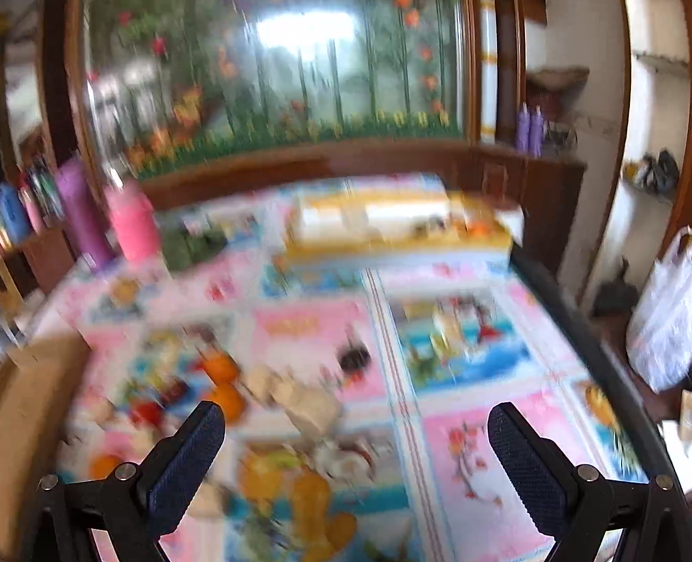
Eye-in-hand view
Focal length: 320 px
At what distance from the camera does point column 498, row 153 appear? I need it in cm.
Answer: 121.7 cm.
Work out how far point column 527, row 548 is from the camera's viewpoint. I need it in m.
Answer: 0.121 m.
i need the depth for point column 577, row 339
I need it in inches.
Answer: 10.3 in.
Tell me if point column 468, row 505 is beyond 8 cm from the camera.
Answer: Yep.
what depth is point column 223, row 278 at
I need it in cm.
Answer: 40.3 cm.
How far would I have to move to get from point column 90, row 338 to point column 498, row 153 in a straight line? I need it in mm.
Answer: 1498 mm.
